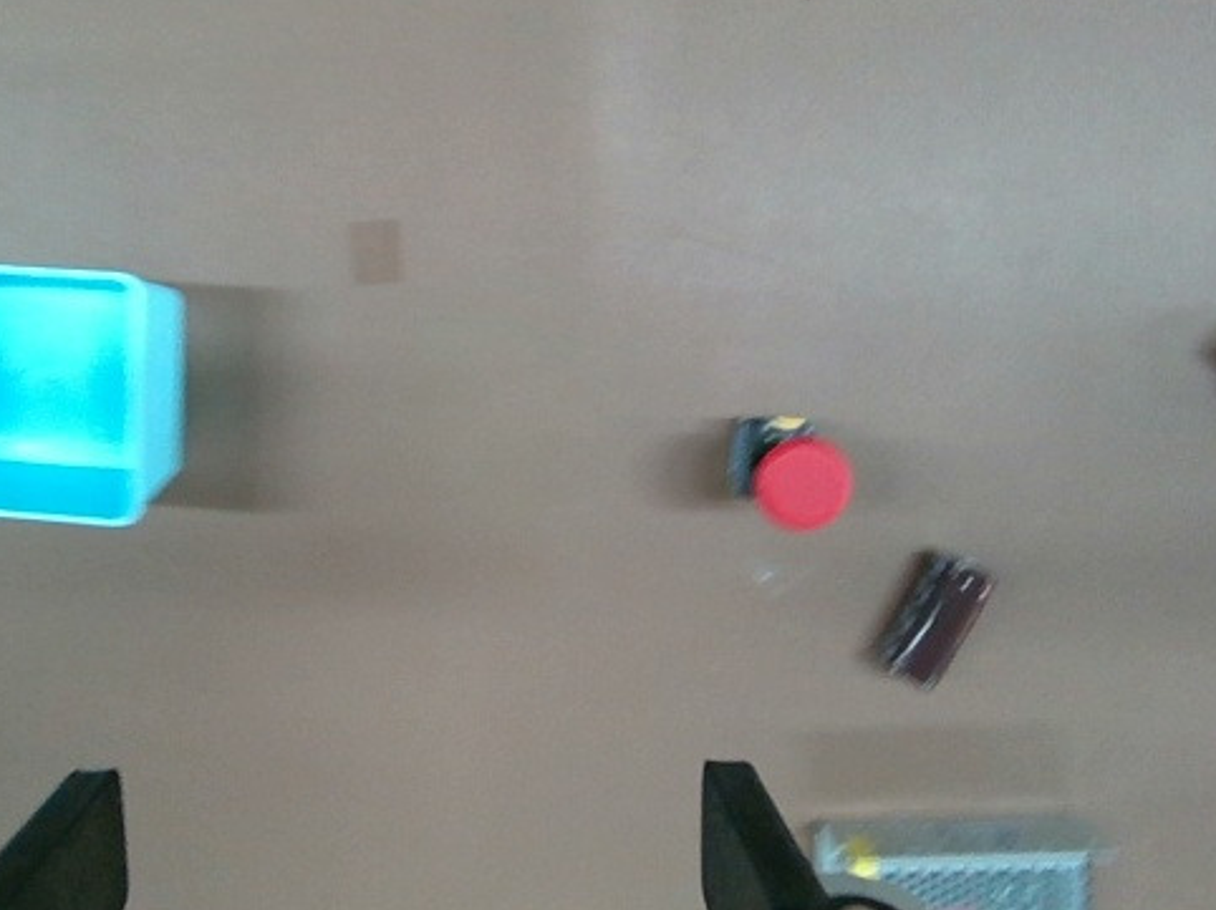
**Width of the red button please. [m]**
The red button: about 0.039 m.

